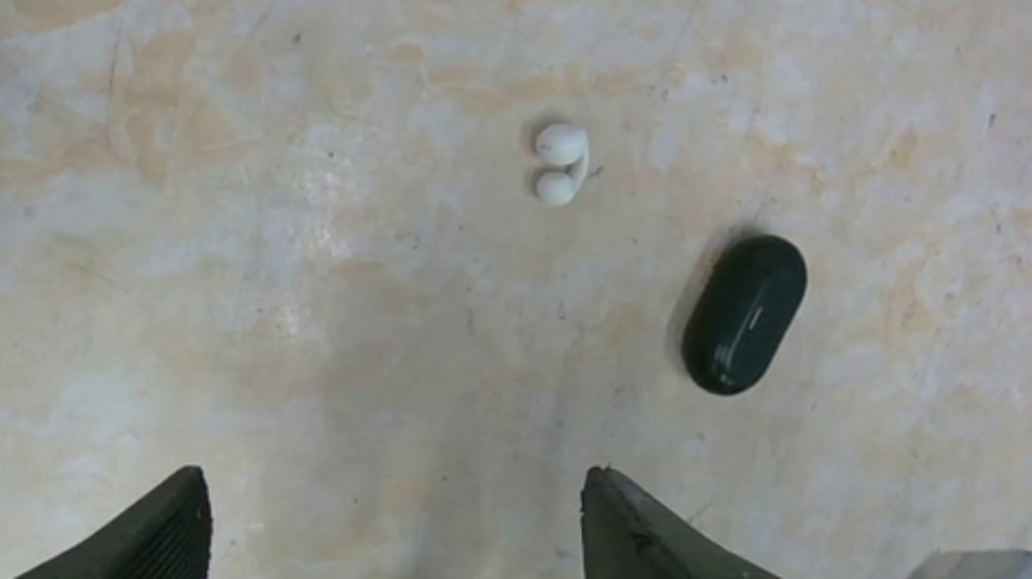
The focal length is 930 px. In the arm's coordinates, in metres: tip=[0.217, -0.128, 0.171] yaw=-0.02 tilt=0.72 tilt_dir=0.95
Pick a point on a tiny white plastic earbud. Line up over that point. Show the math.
Tiny white plastic earbud: at (556, 184)
Spot straight below the gripper: (167, 298)
Offset right in the image ≈ 0.134 m
Offset up in the image ≈ 0.031 m
Image right, in the arm's axes = (cos(yaw), sin(yaw)) = (cos(-0.02), sin(-0.02)) = (1.000, -0.020)
Image up, in the arm's axes = (-sin(yaw), cos(yaw)) = (0.020, 1.000)
Move = offset right × image right + offset up × image up = 0.134 × (1.000, -0.020) + 0.031 × (0.020, 1.000) = (0.135, 0.028) m
Goal = tip + move = (0.217, -0.128) + (0.135, 0.028) = (0.352, -0.100) m
Length of the move = √(0.135² + 0.028²) = 0.138 m
Lined up before moving (within 0.02 m)? 0.138 ≥ 0.02, so no
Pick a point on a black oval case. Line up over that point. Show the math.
Black oval case: at (755, 291)
Spot straight below the gripper: (167, 298)
Offset right in the image ≈ 0.221 m
Offset up in the image ≈ -0.013 m
Image right, in the arm's axes = (cos(yaw), sin(yaw)) = (cos(-0.02), sin(-0.02)) = (1.000, -0.020)
Image up, in the arm's axes = (-sin(yaw), cos(yaw)) = (0.020, 1.000)
Move = offset right × image right + offset up × image up = 0.221 × (1.000, -0.020) + (-0.013) × (0.020, 1.000) = (0.221, -0.017) m
Goal = tip + move = (0.217, -0.128) + (0.221, -0.017) = (0.438, -0.145) m
Length of the move = √(0.221² + (-0.017)²) = 0.222 m
Lined up before moving (within 0.02 m)? 0.222 ≥ 0.02, so no
